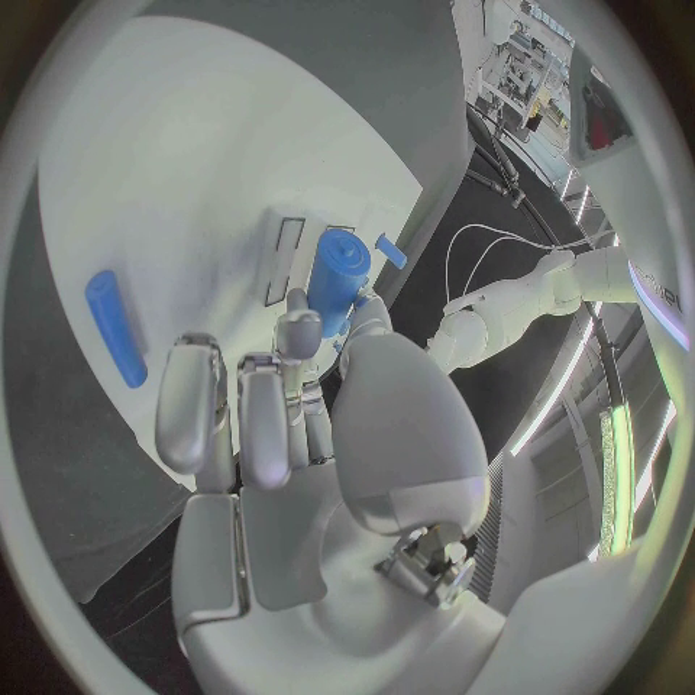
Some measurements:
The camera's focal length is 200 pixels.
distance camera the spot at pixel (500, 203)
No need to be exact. 471 millimeters.
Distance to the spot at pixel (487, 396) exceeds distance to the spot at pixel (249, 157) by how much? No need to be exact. 711 millimeters.
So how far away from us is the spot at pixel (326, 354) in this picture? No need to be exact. 410 millimeters.
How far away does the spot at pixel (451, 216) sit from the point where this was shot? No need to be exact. 569 millimeters.
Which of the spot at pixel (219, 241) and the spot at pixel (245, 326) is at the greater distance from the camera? The spot at pixel (245, 326).
